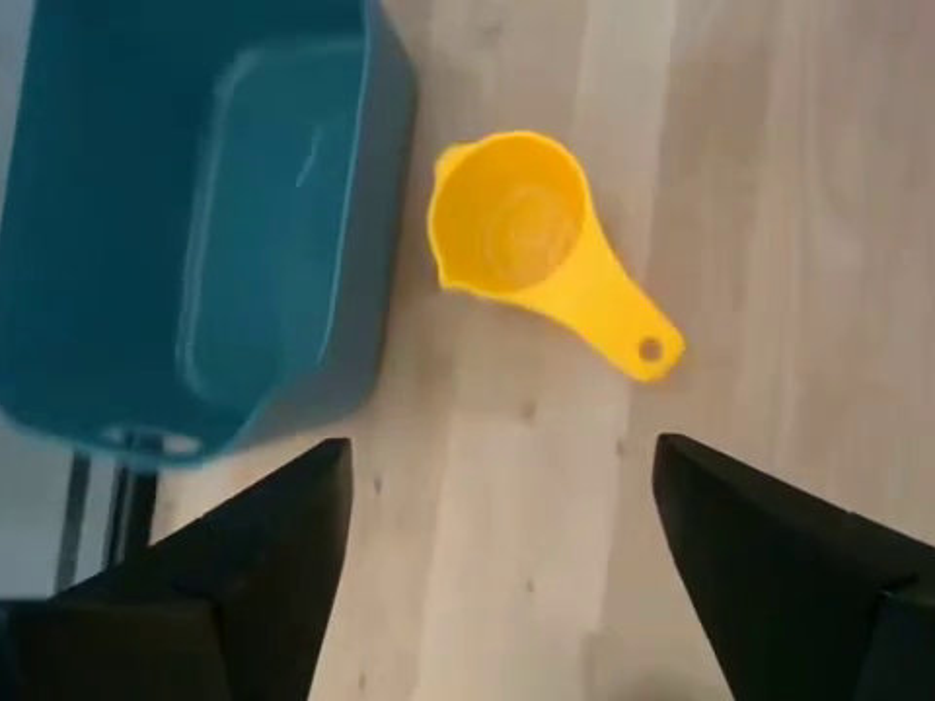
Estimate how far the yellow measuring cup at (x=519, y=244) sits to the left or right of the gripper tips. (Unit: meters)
Right 0.022 m
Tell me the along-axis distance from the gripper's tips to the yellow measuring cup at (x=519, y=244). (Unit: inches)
9.4 in
